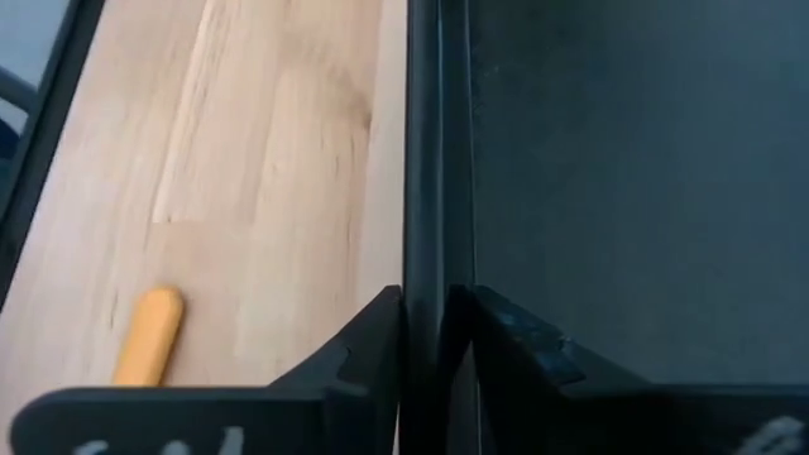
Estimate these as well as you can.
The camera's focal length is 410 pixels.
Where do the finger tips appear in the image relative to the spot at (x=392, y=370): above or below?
above

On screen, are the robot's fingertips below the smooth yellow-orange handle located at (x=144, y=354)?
no

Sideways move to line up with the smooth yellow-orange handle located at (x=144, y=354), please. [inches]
left 4.2

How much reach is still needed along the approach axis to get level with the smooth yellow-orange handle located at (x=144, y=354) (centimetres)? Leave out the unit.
3.1

